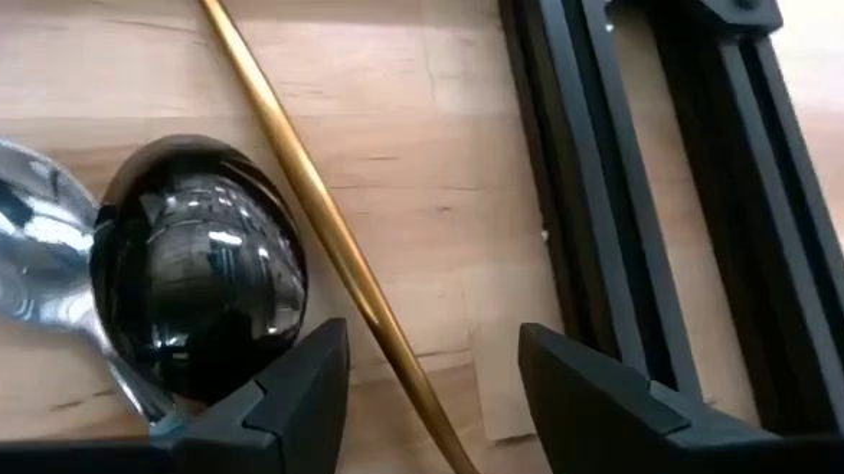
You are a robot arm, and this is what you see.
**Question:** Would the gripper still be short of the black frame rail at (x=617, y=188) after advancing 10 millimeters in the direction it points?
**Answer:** yes

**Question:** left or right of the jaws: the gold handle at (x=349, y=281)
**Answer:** My answer: left.

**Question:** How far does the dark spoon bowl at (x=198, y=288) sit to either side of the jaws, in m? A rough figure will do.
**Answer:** 0.05 meters to the left to line up with the dark spoon bowl at (x=198, y=288).

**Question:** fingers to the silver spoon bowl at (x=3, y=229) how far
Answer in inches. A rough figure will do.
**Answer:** Close to 4 inches.

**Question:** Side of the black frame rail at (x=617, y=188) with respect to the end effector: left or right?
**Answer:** Right, I think.

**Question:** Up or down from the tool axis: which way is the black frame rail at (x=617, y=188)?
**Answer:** In the tool frame, pointing straight at the black frame rail at (x=617, y=188) requires the gripper to move up.

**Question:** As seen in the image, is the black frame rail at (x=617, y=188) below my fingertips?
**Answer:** No.

